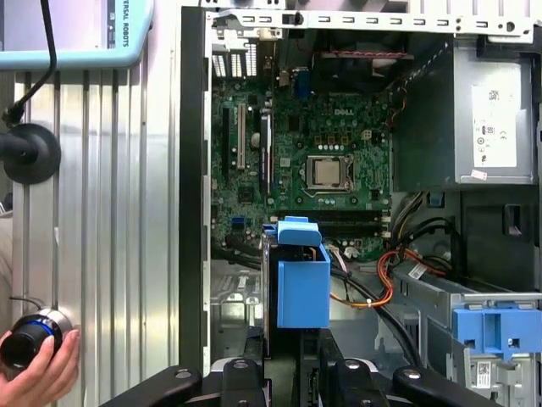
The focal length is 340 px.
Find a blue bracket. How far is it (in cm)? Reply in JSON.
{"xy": [503, 332], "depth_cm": 30.4}
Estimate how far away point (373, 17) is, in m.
0.302
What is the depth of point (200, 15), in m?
0.296
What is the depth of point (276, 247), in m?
0.133
